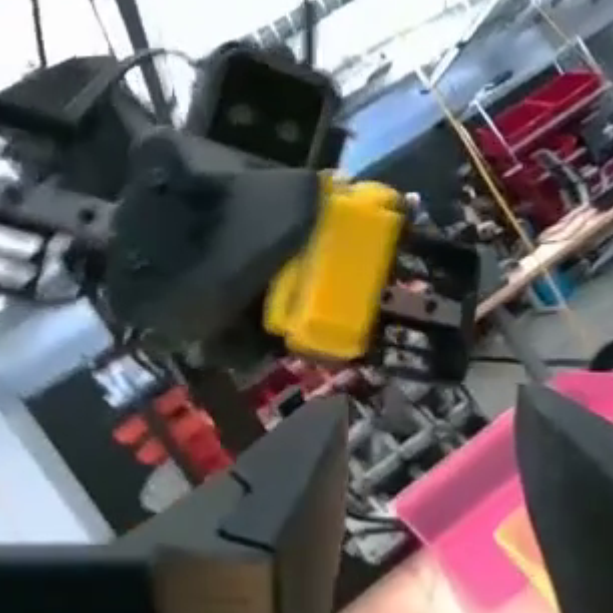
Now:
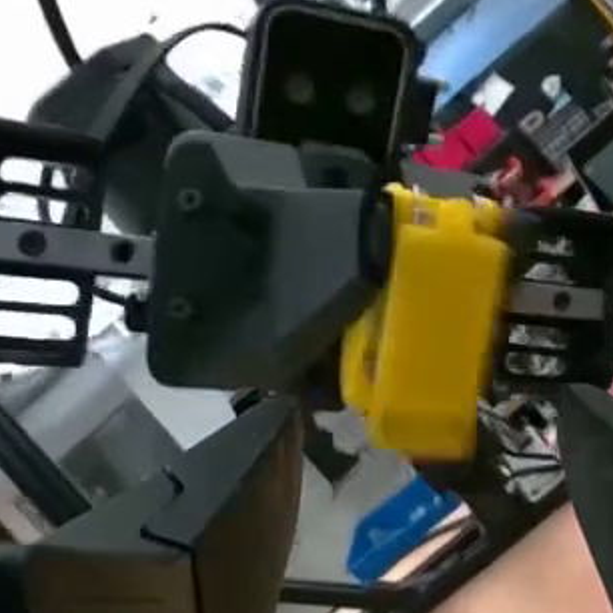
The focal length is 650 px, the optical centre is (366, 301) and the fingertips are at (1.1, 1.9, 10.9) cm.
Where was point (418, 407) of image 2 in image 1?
[334, 321]
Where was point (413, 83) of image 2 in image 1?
[329, 128]
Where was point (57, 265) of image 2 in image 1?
[31, 216]
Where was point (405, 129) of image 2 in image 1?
[320, 157]
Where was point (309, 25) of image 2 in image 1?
[255, 67]
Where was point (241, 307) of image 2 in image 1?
[187, 263]
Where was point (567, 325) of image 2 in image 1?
[433, 330]
